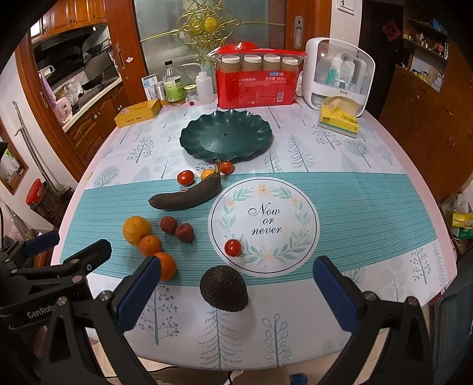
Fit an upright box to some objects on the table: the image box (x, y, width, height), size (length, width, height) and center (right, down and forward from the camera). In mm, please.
dark avocado: [200, 265, 49, 47]; [59, 56, 55]; [-16, 132, 217] mm
orange fruit: [139, 235, 23, 21]; [38, 30, 34]; [-141, 91, 270] mm
red cherry tomato: [224, 239, 18, 18]; [25, 24, 22]; [-5, 88, 272] mm
brown lychee: [175, 223, 19, 20]; [28, 25, 27]; [-84, 70, 288] mm
brown lychee: [160, 216, 18, 19]; [27, 22, 30]; [-115, 60, 296] mm
dark brown banana: [148, 161, 73, 49]; [146, 43, 37]; [-87, 9, 329] mm

